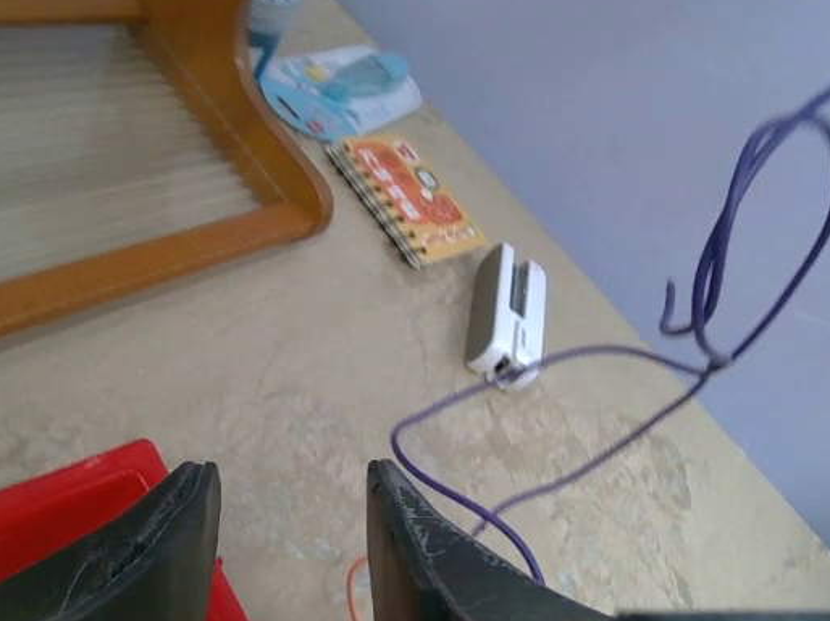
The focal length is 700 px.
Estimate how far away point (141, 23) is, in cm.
41.3
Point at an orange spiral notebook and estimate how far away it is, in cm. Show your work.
Location: (412, 197)
Edges: (361, 137), (452, 257)
Size in the image = √((452 - 361)² + (257 - 137)²) = 151 px
True size ≈ 10.5 cm
Depth = focal length · true size / size in the image = 700 · 10.5 / 151 = 48.7 cm
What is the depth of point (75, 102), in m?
0.370
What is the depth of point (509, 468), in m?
0.390
